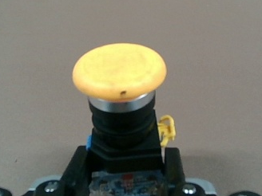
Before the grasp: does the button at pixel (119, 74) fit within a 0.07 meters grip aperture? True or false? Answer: True
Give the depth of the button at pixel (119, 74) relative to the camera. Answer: 120 millimeters
